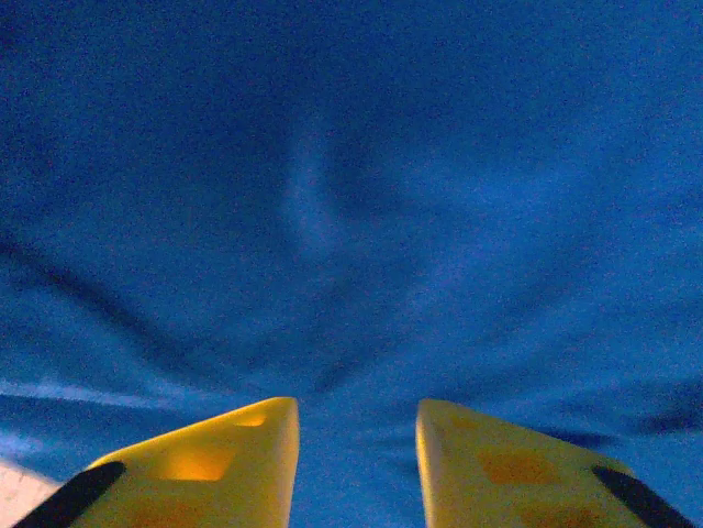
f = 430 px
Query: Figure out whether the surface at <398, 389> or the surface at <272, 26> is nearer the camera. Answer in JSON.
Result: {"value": "surface at <272, 26>"}
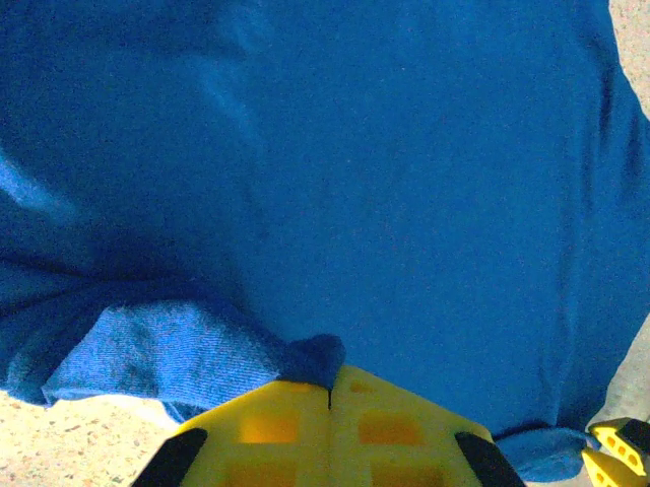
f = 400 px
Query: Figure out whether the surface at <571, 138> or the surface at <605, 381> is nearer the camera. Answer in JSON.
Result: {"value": "surface at <571, 138>"}
